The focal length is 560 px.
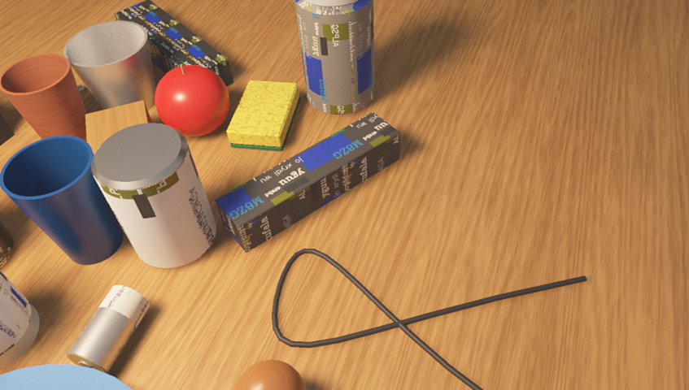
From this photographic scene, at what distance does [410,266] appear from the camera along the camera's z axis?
0.479m

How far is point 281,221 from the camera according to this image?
50.2cm

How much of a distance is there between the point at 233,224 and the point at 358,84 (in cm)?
20.9

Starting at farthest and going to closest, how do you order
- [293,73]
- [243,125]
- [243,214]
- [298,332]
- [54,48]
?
[54,48]
[293,73]
[243,125]
[243,214]
[298,332]

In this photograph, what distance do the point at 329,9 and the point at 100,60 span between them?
29.0 cm

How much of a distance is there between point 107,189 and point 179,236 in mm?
71

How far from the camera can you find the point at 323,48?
55.0 cm

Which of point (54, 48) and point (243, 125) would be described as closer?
point (243, 125)

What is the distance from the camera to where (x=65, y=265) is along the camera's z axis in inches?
19.65

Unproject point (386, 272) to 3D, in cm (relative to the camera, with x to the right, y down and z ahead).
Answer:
(3.6, 6.6, 47.6)

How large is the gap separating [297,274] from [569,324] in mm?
223

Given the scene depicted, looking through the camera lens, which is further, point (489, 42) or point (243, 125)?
point (489, 42)

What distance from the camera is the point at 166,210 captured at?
1.428ft

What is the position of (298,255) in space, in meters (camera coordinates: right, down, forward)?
(-0.041, 0.053, 0.489)

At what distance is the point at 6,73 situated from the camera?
1.839 ft

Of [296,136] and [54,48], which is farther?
[54,48]

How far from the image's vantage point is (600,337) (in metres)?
0.427

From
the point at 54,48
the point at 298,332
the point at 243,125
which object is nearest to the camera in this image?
the point at 298,332

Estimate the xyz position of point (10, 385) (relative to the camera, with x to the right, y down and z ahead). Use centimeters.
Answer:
(-24.3, 13.8, 40.5)

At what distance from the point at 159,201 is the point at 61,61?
0.839 feet

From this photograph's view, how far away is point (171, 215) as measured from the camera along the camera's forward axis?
442 mm

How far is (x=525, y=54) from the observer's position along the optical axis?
675mm

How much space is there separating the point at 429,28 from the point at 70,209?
1.612ft
